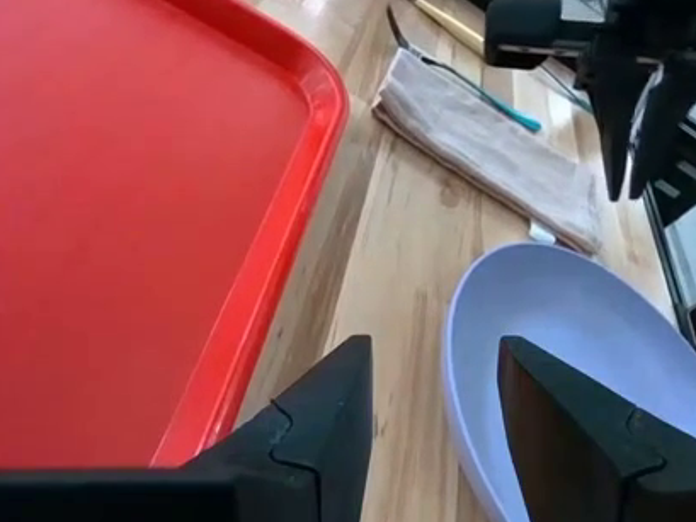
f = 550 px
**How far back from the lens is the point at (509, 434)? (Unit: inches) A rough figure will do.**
4 in.

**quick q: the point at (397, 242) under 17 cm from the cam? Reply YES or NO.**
NO.

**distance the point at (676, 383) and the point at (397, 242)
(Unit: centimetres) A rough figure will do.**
23 cm.

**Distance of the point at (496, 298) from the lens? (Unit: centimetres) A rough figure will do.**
36 cm.

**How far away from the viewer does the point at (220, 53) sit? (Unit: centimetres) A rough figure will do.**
40 cm.

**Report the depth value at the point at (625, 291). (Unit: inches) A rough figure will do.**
16 in.

